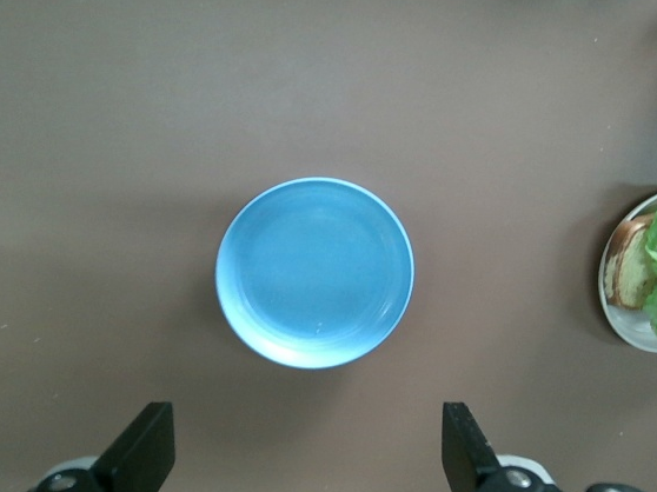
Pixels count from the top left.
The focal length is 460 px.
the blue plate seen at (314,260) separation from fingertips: 31.4 cm.
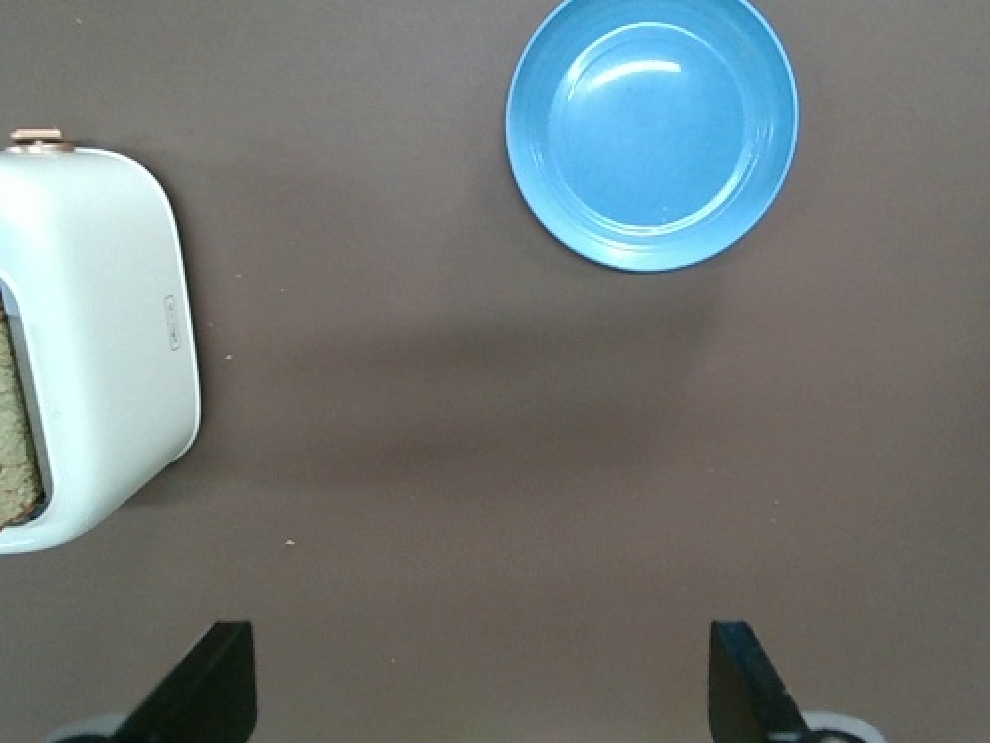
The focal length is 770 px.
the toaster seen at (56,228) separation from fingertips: 37.0 cm.
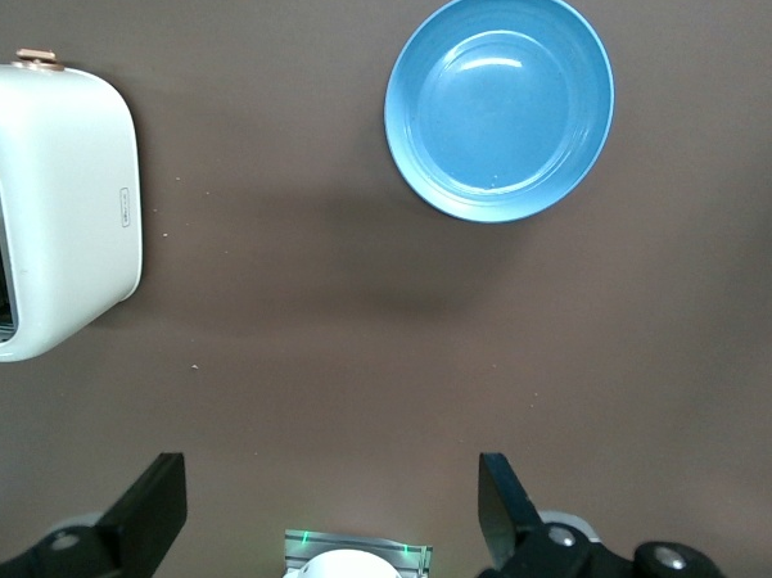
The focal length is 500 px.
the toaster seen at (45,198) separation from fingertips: 32.0 cm.
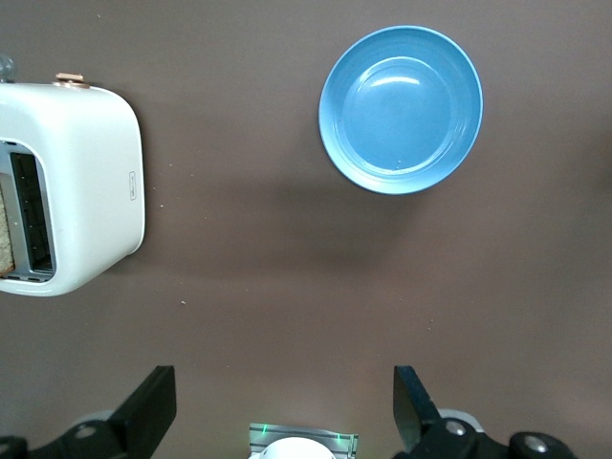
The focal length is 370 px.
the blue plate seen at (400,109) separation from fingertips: 39.8 cm.
